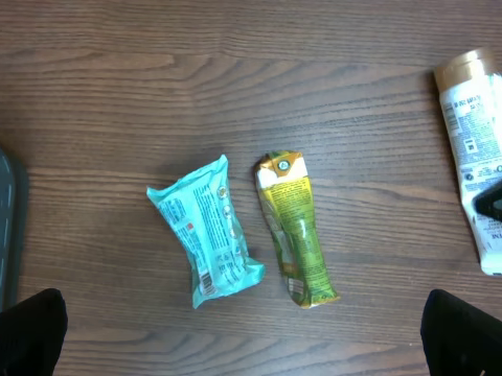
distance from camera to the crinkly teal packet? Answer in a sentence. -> The crinkly teal packet lies at roughly 12.4 inches from the camera.
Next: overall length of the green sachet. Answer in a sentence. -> The longest side of the green sachet is approximately 5.3 inches.
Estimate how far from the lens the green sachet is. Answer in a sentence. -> The green sachet lies at roughly 11.2 inches from the camera.
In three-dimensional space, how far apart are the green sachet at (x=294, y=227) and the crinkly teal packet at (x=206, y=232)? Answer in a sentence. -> The direct distance between the green sachet and the crinkly teal packet works out to 3.2 inches.
